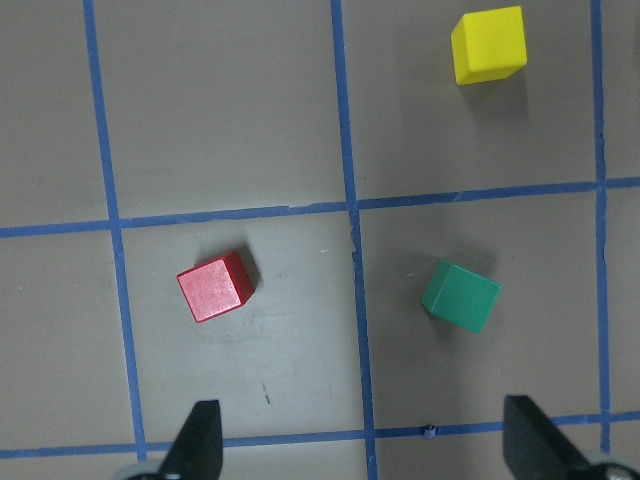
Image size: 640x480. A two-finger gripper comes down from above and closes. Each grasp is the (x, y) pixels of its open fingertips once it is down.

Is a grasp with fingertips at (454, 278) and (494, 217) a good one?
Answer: No

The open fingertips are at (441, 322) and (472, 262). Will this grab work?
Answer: Yes

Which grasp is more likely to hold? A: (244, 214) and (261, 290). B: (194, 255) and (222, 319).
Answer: B

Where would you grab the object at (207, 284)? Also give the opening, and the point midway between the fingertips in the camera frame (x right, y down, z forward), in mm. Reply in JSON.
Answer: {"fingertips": [[209, 237], [228, 328]], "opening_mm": 89, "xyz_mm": [-99, 40, 445]}

